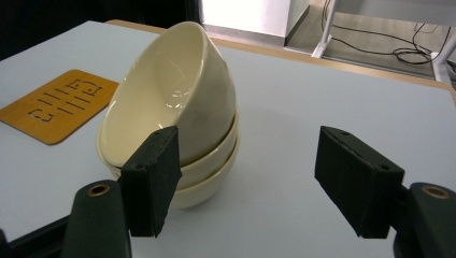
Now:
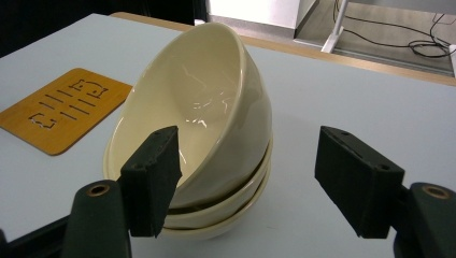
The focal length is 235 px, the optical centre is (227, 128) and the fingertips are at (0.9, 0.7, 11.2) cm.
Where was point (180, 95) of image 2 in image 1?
[164, 85]
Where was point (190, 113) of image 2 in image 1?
[173, 100]
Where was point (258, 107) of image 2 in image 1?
[225, 92]
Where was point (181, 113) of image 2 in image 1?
[164, 100]
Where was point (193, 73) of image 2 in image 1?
[174, 66]
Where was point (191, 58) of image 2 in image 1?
[174, 53]
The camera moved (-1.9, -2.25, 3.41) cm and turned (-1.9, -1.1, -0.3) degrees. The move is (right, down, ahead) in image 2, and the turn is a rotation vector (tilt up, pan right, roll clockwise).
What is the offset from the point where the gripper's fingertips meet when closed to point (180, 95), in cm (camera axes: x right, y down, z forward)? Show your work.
Match in image 1: (164, 85)
Lens distortion: small
With the camera's turn undone = (164, 85) rotated by (1.9, 1.1, 0.3) degrees = (169, 77)
Shift in y = 77 − 95 = -18 px
Pixels from centre = 77 − 128 = -51 px
Depth = (focal length × move down − pixels from centre × move ahead) / shift = (235 × (-2.25) − (-51) × 3.41) / (-18) = (-528.75 − (-173.91)) / (-18) = -354.84 / (-18) = 19.7 cm
Right of the camera = (x − centre x) × depth / focal length = (180 − 227) × 19.7 / 235 = -3.9 cm
Down from the camera = (y − centre y) × depth / focal length = (95 − 128) × 19.7 / 235 = -2.8 cm
From the fingertips = (right, down, depth) − fingertips = (-3.9, -2.8, 19.7) − (0.9, 0.7, 11.2) = (-4.8, -3.5, 8.5) cm
Would closing now pinch that exact spot? no
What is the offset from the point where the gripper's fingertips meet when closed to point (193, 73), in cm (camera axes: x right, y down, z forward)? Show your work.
Match in image 1: (174, 66)
Lens distortion: small
With the camera's turn undone = (174, 66) rotated by (1.9, 1.1, 0.3) degrees = (179, 58)
Shift in y = 58 − 73 = -15 px
Pixels from centre = 58 − 128 = -70 px
Depth = (focal length × move down − pixels from centre × move ahead) / shift = (235 × (-2.25) − (-70) × 3.41) / (-15) = (-528.75 − (-238.7)) / (-15) = -290.05 / (-15) = 19.3 cm
Right of the camera = (x − centre x) × depth / focal length = (193 − 227) × 19.3 / 235 = -2.8 cm
Down from the camera = (y − centre y) × depth / focal length = (73 − 128) × 19.3 / 235 = -4.5 cm
From the fingertips = (right, down, depth) − fingertips = (-2.8, -4.5, 19.3) − (0.9, 0.7, 11.2) = (-3.7, -5.2, 8.1) cm
Would closing now pinch that exact spot? no
